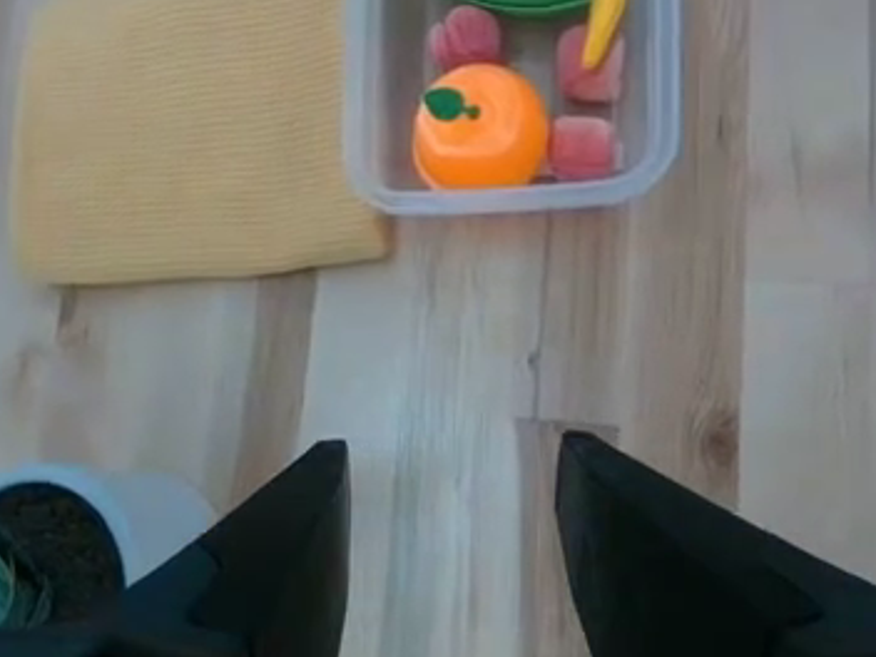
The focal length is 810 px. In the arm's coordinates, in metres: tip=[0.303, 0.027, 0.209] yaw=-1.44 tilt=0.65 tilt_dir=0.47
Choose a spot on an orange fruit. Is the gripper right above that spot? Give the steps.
Orange fruit: pixel (479, 133)
Spot straight below the gripper: (542, 522)
Offset right in the picture ≈ -0.013 m
Offset up in the picture ≈ 0.139 m
Picture right, in the arm's axes = (cos(yaw), sin(yaw)) = (cos(-1.44), sin(-1.44)) = (0.130, -0.991)
Picture up, in the arm's axes = (-sin(yaw), cos(yaw)) = (0.991, 0.130)
Move = offset right × picture right + offset up × picture up = -0.013 × (0.130, -0.991) + 0.139 × (0.991, 0.130) = (0.136, 0.031) m
New position = tip + move = (0.303, 0.027) + (0.136, 0.031) = (0.439, 0.058) m
Distance to move = √(0.136² + 0.031²) = 0.139 m
Lined up (within 0.02 m)? 0.139 ≥ 0.02, so no
